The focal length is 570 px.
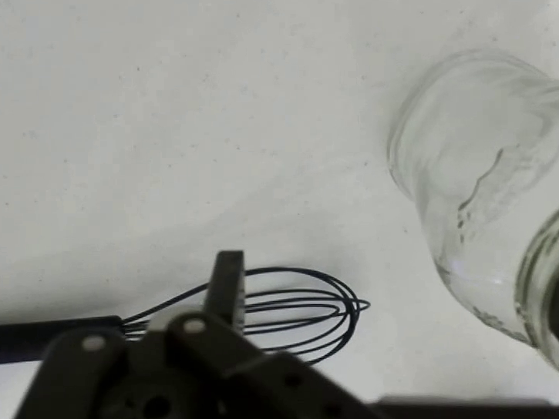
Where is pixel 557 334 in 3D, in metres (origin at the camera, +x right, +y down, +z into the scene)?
(0.076, 0.034, 0.152)

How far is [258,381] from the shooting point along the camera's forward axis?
0.09 metres

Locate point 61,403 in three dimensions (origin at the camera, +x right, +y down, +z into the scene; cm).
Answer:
(-3.5, 3.1, 9.1)

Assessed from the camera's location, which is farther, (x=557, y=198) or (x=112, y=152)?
(x=112, y=152)

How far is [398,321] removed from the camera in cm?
33.8

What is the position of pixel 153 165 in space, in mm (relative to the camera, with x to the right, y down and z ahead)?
(-68, -24, 310)

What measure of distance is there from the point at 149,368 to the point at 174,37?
0.693 feet

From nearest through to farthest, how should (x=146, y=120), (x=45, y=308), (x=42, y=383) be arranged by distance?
(x=42, y=383) → (x=146, y=120) → (x=45, y=308)

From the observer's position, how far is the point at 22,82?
0.30 meters

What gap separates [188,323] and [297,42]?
0.20 metres

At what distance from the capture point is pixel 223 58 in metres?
0.29

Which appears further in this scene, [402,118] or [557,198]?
[402,118]

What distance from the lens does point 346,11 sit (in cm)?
27.6

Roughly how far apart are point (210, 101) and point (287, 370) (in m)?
0.22

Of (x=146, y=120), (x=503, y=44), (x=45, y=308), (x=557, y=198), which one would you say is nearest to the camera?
(x=557, y=198)

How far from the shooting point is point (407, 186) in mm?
291

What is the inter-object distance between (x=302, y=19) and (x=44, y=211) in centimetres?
17.8

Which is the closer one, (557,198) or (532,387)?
(557,198)

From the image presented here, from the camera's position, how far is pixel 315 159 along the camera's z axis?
11.95 inches

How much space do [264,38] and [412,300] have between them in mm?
171

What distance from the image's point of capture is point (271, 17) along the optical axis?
27.8 centimetres

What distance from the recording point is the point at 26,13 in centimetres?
28.4

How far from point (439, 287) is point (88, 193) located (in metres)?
0.21
